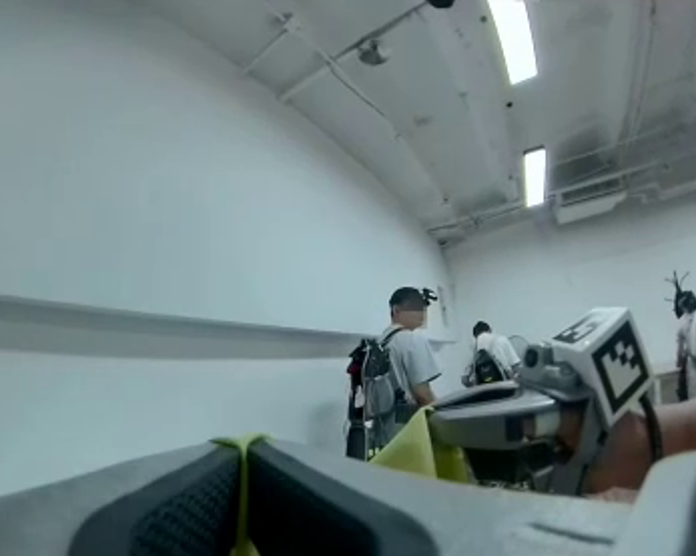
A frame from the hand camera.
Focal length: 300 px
For this photo, is point 293,145 or point 139,450 closer to the camera? Tell me briefly.
Answer: Point 139,450, by the look of it.
Would point 470,63 be farther from the viewpoint than point 470,145? Return a boolean.
Answer: False
Which is closest to the camera between point 402,123 and point 17,402? Tell me briefly.
Answer: I'd say point 17,402.
depth of point 219,149
Roughly is fine. Tell me briefly.
Answer: That's 1.3 m.
